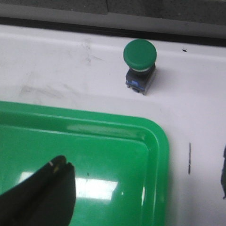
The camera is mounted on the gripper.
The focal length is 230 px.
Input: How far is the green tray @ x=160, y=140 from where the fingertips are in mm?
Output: It's 156 mm.
